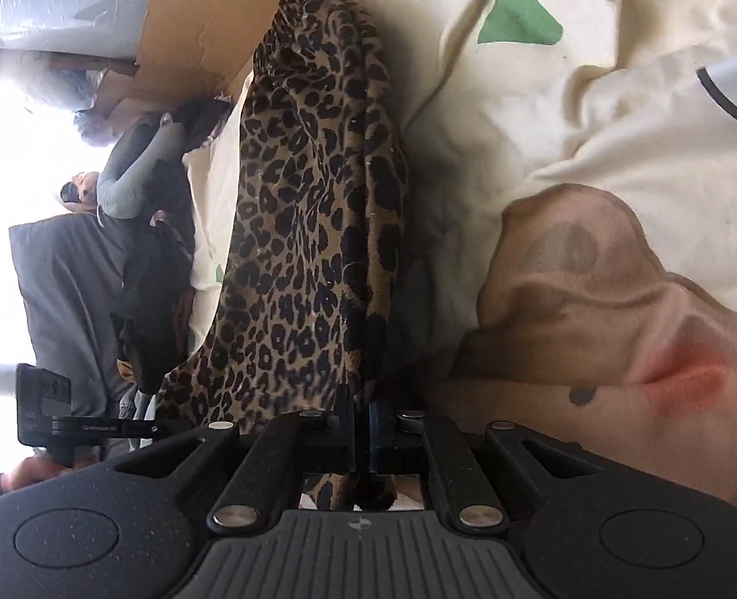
[request] Find the distance between the point at [520, 303] and the point at [231, 535]. Report lengths in centimeters. Roughly is fine. Write numbers in words.
[reply] Fourteen centimetres
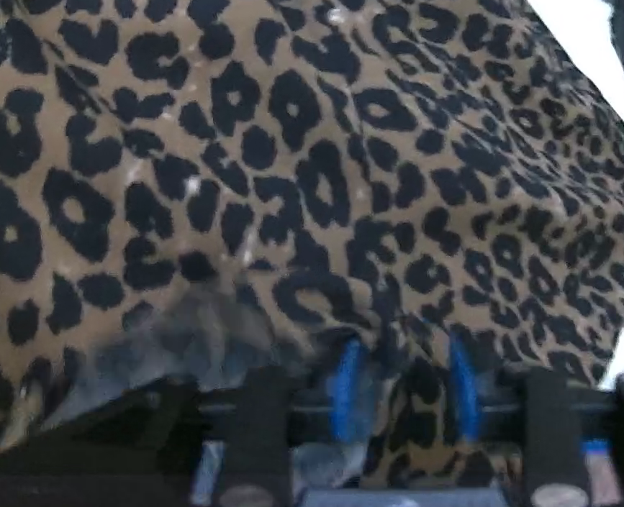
[request] Find the distance between the point at [350, 254] and the point at [267, 67]. Report lengths in centimeters. Roughly is fine. Write numbers in words.
[reply] Eight centimetres
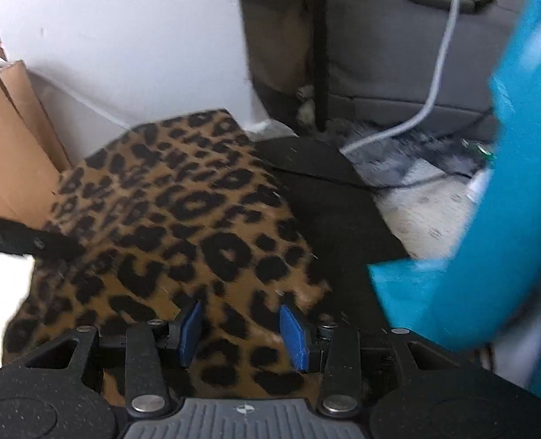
[request] Find the distance between the point at [122, 124] and the point at [37, 164]. Report lengths in centimeters. Roughly is fine. Write numbers in words.
[reply] Ten centimetres
